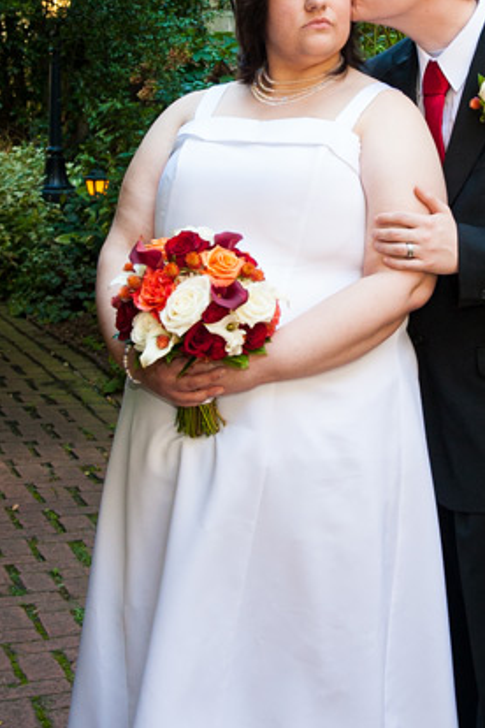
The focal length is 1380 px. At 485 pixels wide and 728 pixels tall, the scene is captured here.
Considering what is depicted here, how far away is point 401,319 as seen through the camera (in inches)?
108

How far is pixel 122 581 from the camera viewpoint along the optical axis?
2.91 metres

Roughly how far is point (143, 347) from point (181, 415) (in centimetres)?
24

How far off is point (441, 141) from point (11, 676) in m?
2.31

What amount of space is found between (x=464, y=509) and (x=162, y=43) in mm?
7211

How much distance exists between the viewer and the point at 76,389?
830 cm

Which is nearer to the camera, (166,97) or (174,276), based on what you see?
(174,276)

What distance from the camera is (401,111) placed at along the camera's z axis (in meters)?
2.76

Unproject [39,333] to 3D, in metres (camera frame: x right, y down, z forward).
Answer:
(-1.47, -0.23, 10.17)

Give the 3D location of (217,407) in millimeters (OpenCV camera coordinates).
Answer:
(-50, 85, 2780)

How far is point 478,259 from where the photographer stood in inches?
105

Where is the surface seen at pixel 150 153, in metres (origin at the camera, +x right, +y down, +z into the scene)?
(-0.20, -0.45, 2.96)

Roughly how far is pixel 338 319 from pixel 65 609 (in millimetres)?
2528

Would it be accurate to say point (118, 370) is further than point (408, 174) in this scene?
Yes

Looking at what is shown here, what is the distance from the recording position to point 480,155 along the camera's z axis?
9.32ft

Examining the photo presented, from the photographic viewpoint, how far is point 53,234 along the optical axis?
10673mm

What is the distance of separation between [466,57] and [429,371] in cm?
67

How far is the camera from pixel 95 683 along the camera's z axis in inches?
114

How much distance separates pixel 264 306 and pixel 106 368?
20.5 ft

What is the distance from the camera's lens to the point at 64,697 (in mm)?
4192
